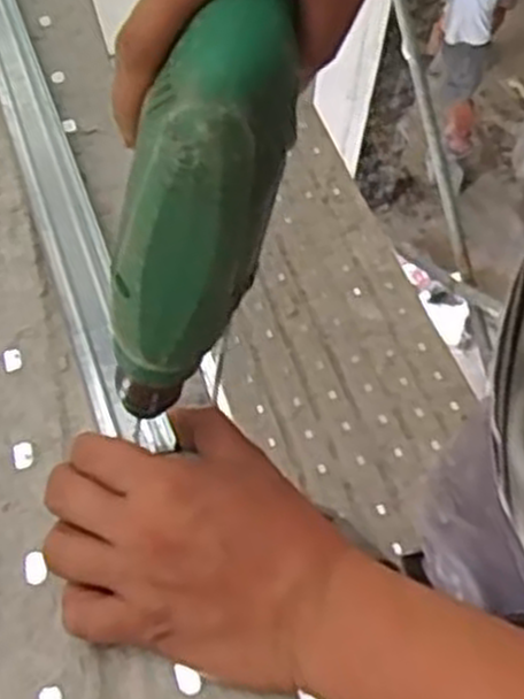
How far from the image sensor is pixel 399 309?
162.7cm

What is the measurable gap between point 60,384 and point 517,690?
0.284m

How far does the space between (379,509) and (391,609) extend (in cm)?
103.1

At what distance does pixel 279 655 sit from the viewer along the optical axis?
409 mm

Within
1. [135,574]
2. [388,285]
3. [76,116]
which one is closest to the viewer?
[135,574]

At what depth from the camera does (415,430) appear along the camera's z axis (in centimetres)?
147.2

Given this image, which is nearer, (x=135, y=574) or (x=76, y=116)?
(x=135, y=574)

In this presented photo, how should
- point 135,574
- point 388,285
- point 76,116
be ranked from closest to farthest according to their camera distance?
point 135,574, point 76,116, point 388,285

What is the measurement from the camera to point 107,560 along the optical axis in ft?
1.357

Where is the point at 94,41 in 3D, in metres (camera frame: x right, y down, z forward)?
(-0.138, -0.255, 0.716)

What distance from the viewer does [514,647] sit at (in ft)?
1.139

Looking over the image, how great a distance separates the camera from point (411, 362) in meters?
1.551

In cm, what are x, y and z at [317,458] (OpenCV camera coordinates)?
(7.9, 15.6, 144.1)

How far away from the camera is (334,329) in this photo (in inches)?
62.59

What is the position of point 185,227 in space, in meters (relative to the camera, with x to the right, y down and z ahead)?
(-0.028, -0.044, 0.326)

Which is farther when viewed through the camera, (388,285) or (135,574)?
(388,285)

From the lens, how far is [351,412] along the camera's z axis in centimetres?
148.8

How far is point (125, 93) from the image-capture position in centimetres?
34.1

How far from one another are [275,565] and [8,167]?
1.140 ft

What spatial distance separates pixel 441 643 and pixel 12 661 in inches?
7.45

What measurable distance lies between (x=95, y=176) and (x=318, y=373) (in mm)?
949

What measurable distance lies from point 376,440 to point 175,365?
3.583ft
